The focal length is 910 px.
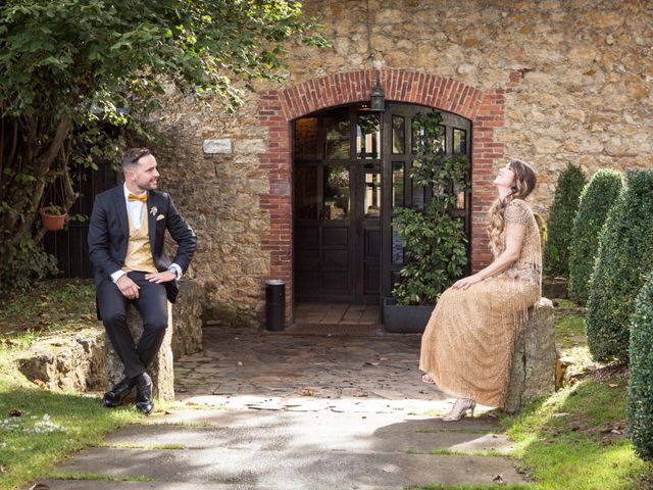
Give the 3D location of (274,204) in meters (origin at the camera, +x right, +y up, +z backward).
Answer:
(-0.61, 0.48, -10.79)

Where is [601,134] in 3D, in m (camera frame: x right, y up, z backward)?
(3.14, 1.26, -10.39)

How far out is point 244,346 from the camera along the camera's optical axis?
9.90m

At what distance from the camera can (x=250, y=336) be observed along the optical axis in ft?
34.6

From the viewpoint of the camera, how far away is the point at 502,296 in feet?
18.7

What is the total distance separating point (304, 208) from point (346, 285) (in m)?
1.21

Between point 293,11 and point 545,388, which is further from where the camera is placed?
point 293,11

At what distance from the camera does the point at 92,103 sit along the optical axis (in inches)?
304

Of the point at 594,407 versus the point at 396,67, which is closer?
the point at 594,407

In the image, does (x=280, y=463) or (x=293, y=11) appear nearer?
(x=280, y=463)

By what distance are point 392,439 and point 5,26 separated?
149 inches

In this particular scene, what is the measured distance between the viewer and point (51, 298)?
368 inches

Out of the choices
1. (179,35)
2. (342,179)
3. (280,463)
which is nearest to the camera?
(280,463)

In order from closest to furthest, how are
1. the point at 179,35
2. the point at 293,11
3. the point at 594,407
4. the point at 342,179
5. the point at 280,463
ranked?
the point at 280,463 < the point at 594,407 < the point at 179,35 < the point at 293,11 < the point at 342,179

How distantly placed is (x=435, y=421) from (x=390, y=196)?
18.0 ft

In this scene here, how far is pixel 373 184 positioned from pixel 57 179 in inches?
163

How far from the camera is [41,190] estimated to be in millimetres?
9773

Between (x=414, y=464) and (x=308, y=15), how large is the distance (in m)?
7.34

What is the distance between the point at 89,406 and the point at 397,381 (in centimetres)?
325

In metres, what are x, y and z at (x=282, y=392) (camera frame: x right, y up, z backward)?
(-0.37, -1.22, -7.51)

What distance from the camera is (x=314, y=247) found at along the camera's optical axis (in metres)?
12.7

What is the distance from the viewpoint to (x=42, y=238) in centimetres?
1101

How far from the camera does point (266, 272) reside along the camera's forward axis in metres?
10.9
